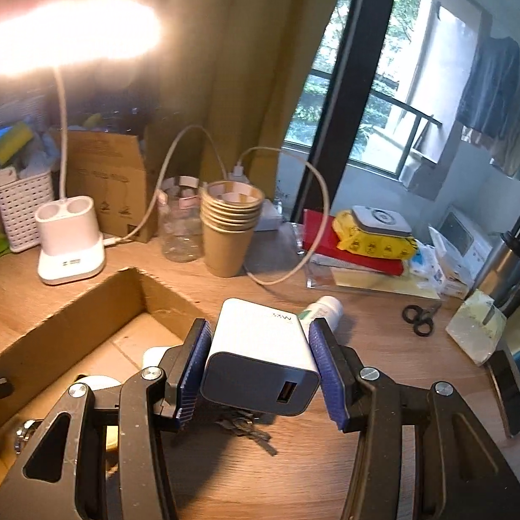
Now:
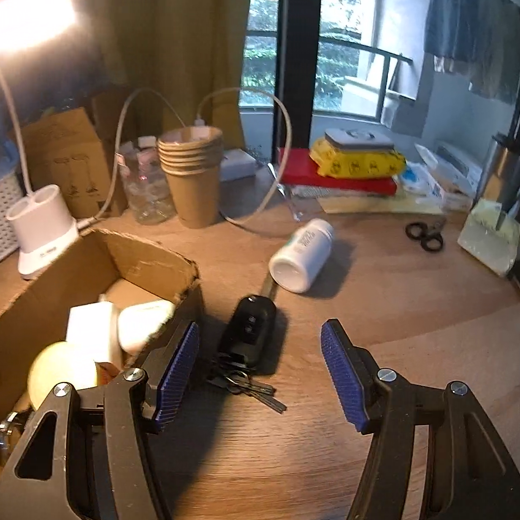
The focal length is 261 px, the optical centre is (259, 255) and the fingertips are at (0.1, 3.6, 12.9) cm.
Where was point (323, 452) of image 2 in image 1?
[300, 490]
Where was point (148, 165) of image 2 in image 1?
[188, 210]
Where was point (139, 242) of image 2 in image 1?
[174, 293]
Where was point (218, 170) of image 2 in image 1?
[252, 232]
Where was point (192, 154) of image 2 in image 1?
[234, 215]
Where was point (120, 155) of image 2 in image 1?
[163, 192]
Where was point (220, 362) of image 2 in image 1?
[229, 409]
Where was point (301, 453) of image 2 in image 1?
[284, 489]
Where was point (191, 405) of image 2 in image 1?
[200, 439]
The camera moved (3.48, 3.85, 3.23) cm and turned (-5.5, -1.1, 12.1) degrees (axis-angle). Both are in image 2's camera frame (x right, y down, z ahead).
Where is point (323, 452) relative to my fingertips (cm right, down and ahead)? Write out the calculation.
Same point in image 1: (300, 490)
Lens distortion: too large to triangulate
Estimated depth: about 13.9 cm
Right of the camera: about 4.5 cm
Down from the camera: about 13.7 cm
Offset = (right, down, depth) - fingertips = (4.5, 13.7, 13.9) - (0.1, 3.6, 12.9) = (4.4, 10.1, 1.0) cm
If I closed now, would that point be between the fingertips? no
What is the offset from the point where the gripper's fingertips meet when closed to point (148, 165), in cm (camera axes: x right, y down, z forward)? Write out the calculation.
Same point in image 1: (188, 210)
Lens distortion: too large to triangulate
Estimated depth: about 26.7 cm
Right of the camera: about -12.7 cm
Down from the camera: about -10.3 cm
Offset = (right, down, depth) - fingertips = (-12.7, -10.3, 26.7) - (0.1, 3.6, 12.9) = (-12.8, -13.9, 13.8) cm
If I closed now, would that point be between the fingertips? no
